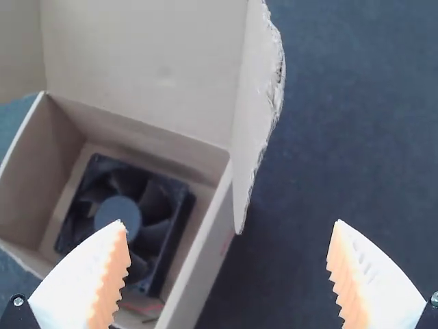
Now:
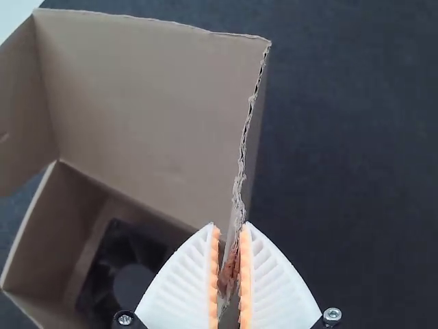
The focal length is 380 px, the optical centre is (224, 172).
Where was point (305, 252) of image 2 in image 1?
[287, 179]
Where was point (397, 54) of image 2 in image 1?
[362, 10]
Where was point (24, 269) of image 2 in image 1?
[4, 206]
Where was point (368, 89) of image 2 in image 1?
[336, 37]
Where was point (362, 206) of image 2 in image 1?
[339, 136]
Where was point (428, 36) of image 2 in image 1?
out of view
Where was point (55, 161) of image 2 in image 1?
[42, 92]
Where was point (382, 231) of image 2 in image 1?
[361, 159]
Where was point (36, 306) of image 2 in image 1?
[15, 248]
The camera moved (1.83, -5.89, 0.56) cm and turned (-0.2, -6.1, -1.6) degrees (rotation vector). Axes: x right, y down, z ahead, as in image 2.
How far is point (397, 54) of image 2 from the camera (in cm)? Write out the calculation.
Match in image 1: (362, 10)
Lens distortion: too large to triangulate
Estimated depth ≈ 35.1 cm
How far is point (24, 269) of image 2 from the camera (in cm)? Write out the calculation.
Match in image 1: (4, 206)
Lens distortion: too large to triangulate
Estimated depth ≈ 26.4 cm
